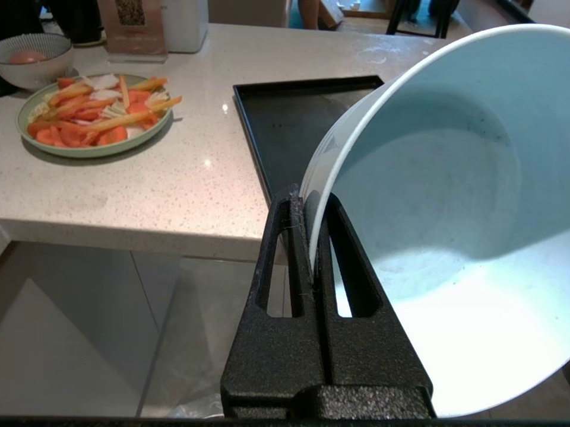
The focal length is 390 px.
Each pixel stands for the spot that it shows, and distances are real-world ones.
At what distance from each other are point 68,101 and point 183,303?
0.882m

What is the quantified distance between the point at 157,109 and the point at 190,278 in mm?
909

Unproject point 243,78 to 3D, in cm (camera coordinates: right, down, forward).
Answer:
(-7.0, -22.7, 65.1)

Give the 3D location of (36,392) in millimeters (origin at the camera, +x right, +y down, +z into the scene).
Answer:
(-339, 245, 506)

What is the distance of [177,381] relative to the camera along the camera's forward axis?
107.7cm

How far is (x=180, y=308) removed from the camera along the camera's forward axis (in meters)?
1.241

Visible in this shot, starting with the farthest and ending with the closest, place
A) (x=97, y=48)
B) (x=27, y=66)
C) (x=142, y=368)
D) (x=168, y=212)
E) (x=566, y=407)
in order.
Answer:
1. (x=566, y=407)
2. (x=142, y=368)
3. (x=97, y=48)
4. (x=27, y=66)
5. (x=168, y=212)

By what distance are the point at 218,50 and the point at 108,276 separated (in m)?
0.472

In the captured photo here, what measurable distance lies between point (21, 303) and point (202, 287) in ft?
2.787

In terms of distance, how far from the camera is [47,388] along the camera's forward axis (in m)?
0.534

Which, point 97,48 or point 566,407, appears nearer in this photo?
point 97,48

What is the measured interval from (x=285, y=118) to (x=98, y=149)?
0.252 m

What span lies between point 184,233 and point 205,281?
0.966m

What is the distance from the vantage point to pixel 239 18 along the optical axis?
2179mm

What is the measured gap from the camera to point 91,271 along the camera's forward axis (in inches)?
25.13

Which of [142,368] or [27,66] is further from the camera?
[142,368]

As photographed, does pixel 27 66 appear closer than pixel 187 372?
Yes

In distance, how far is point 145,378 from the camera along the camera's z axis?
954 mm

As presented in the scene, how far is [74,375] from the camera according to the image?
60.7 centimetres

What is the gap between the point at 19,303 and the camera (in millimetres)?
465

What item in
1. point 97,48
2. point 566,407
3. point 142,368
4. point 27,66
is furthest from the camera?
point 566,407

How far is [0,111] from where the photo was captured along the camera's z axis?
1.752 ft

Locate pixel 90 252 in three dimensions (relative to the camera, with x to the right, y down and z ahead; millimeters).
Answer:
(-327, 66, 635)
